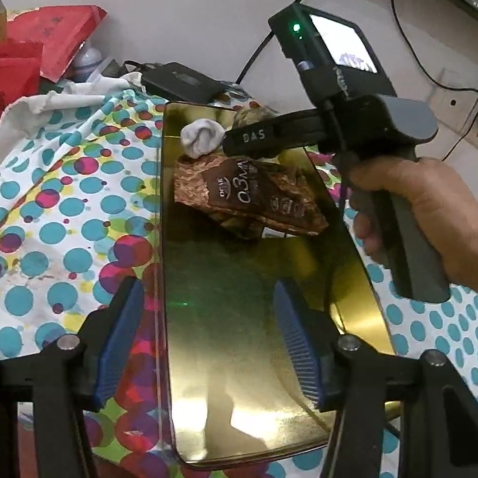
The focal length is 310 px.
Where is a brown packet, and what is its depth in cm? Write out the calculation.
Pixel: (249, 200)
Edges: (173, 180), (323, 214)
Span in the image = √((323 - 173)² + (214 - 180)²) = 154 px
Actual span ≈ 13.3 cm
Distance from the camera = focal length × actual span / span in the image = 310 × 13.3 / 154 = 26.8 cm
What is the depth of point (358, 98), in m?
0.147
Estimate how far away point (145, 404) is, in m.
0.163
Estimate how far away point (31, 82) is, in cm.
31.4
